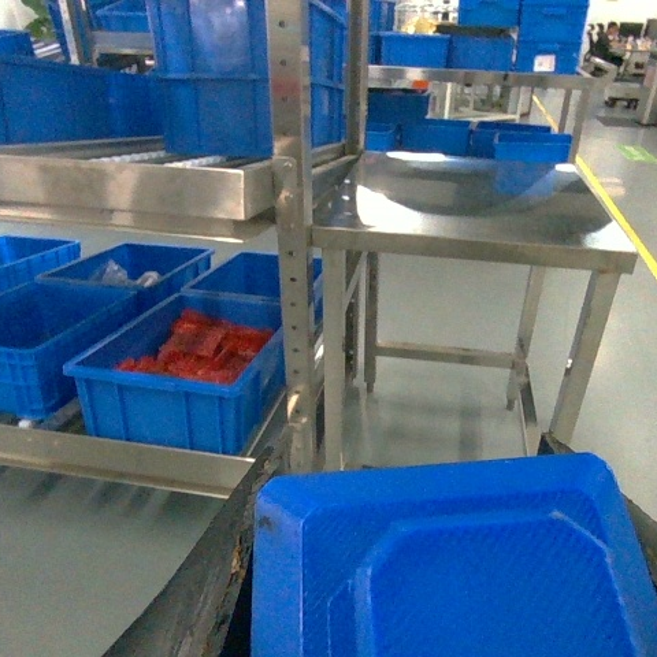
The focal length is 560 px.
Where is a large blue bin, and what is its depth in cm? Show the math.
Location: (497, 557)
Edges: (253, 555), (643, 555)
Span in pixels = 643 - 253 = 390 px
Real span ≈ 4.7 cm
Distance from the camera = focal length * real span / span in pixels = 560 * 4.7 / 390 = 6.7 cm
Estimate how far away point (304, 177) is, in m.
0.884
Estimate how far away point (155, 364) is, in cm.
122.3
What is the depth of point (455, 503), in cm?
6.4
